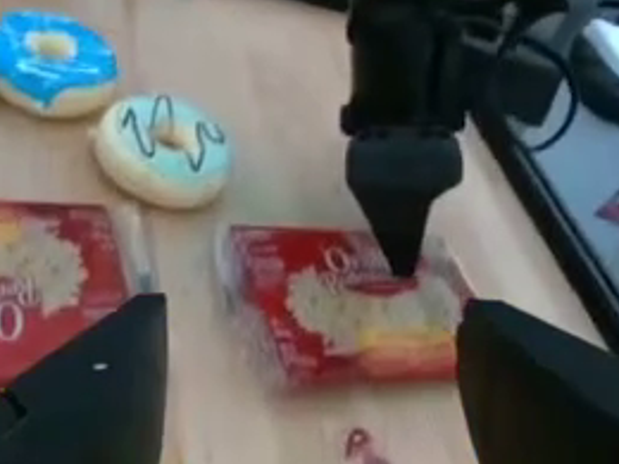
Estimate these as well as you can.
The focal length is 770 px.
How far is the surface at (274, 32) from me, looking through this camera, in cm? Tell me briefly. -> The estimated depth of the surface at (274, 32) from the camera is 64.9 centimeters.
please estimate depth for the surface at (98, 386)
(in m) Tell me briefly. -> Looking through the camera, the surface at (98, 386) is about 0.075 meters away.
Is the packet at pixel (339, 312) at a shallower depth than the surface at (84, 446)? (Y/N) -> N
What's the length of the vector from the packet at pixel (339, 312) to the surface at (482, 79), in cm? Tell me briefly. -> The distance from the packet at pixel (339, 312) to the surface at (482, 79) is 14.7 centimeters.
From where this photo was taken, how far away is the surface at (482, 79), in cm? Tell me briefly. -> From the lens, the surface at (482, 79) is about 42.2 centimeters away.
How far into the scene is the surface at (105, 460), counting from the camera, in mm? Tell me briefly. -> The surface at (105, 460) appears at a camera distance of 74 millimeters.
